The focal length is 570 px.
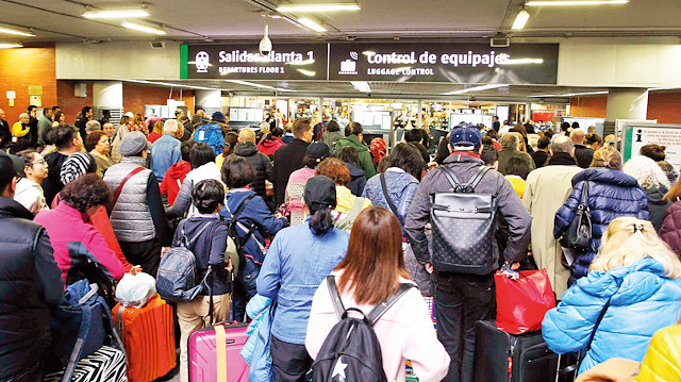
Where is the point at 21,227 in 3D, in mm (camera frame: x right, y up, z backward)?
(-1458, -165, -2594)

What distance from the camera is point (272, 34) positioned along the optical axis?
10016mm

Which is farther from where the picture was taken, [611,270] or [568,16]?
[568,16]

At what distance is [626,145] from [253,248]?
16.7ft

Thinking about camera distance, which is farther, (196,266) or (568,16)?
(568,16)

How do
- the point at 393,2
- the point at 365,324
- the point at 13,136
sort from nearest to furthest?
1. the point at 365,324
2. the point at 393,2
3. the point at 13,136

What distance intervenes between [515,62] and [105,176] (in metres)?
6.84

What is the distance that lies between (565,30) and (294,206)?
591 cm

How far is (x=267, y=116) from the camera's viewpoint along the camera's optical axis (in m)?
14.3

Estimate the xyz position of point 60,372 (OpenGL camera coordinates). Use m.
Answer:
(-1.55, -1.00, -3.13)

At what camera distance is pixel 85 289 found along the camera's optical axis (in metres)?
3.38

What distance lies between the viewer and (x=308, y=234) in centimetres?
286

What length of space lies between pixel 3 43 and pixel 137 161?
10.7m

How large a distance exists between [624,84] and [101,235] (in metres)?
8.36

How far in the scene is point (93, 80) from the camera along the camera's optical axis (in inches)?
501

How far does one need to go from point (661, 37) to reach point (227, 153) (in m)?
6.97

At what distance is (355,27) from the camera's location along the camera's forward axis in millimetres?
8844

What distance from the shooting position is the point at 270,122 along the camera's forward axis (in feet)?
41.7

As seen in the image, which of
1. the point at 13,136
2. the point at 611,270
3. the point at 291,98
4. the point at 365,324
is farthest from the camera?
the point at 291,98

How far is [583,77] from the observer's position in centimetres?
911

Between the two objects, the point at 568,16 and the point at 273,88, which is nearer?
the point at 568,16

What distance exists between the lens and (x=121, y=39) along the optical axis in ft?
36.7

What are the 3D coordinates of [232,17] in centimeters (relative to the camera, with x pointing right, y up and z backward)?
(-162, 260, -850)
